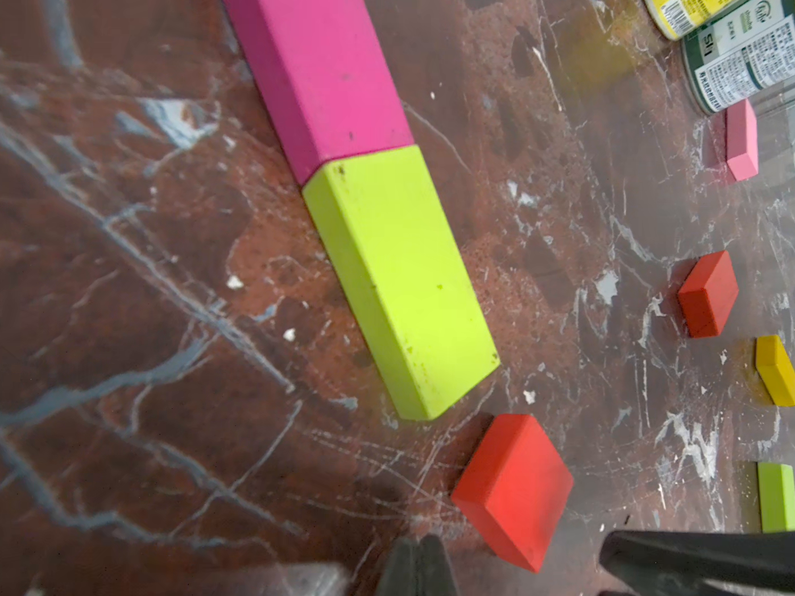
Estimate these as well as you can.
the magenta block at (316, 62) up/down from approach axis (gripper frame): 10 cm up
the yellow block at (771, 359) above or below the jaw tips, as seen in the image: above
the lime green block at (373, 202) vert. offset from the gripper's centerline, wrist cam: 7 cm up
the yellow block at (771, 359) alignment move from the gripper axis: 28 cm right, then 6 cm down
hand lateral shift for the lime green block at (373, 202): 1 cm left
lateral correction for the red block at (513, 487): right
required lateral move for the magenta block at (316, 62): left
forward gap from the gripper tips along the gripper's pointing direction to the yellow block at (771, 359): 20 cm
